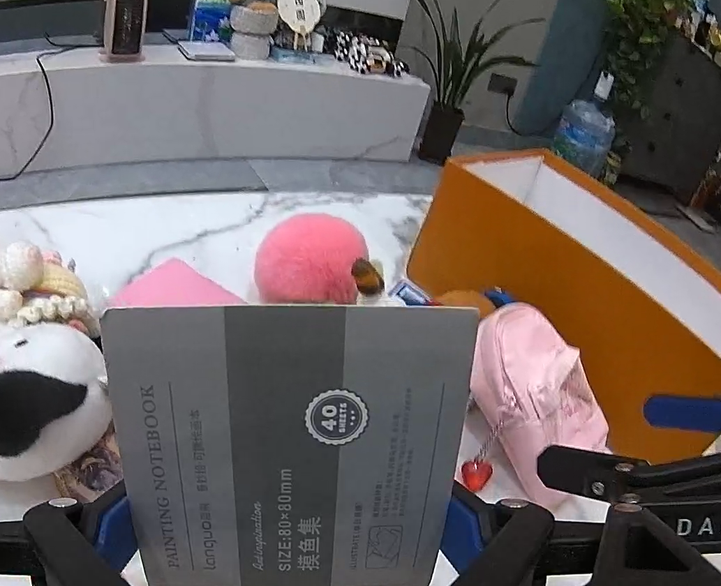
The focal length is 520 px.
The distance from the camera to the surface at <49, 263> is 27 cm.
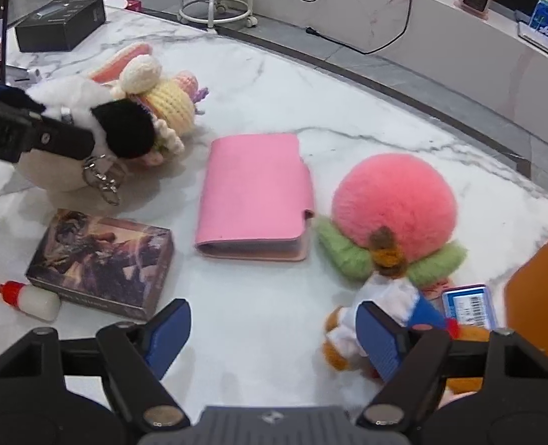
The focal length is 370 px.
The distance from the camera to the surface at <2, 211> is 25 cm.
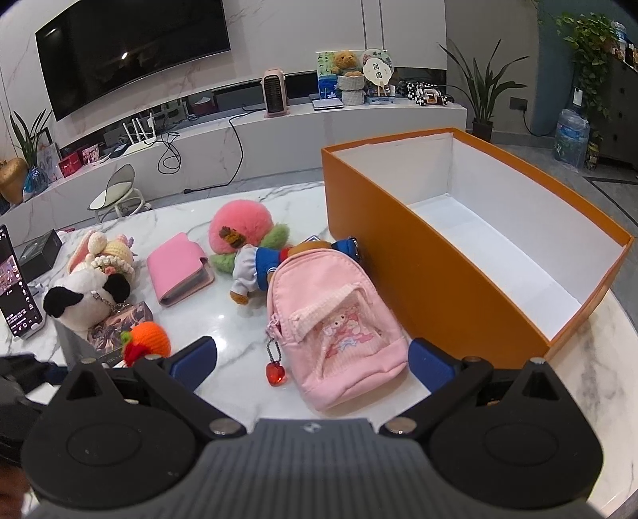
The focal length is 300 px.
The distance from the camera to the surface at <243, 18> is 111 cm.
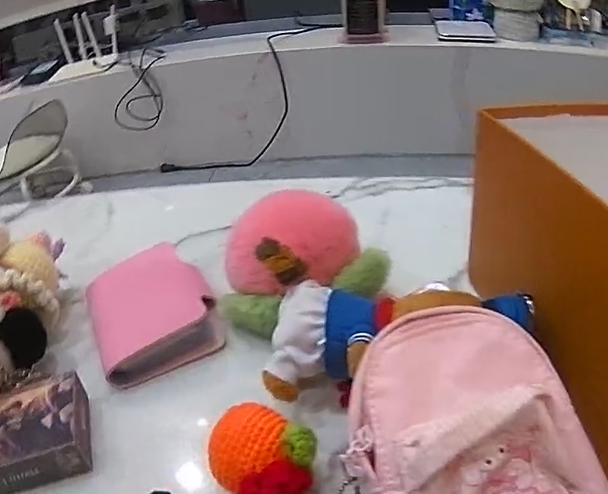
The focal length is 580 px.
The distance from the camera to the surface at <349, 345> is 26 cm.
